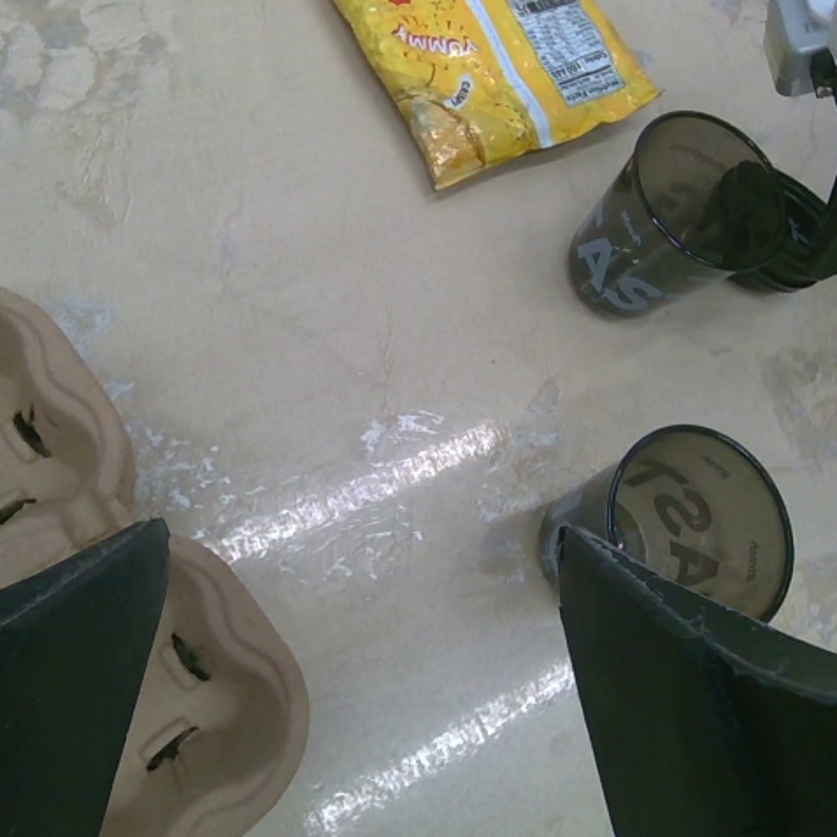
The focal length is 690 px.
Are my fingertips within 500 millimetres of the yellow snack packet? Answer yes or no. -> Yes.
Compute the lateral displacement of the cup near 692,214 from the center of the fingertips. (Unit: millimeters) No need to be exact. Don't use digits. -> Right one hundred seventy-nine millimetres.
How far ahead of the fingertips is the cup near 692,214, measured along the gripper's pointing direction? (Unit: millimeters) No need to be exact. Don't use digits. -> Two hundred sixty-eight millimetres.
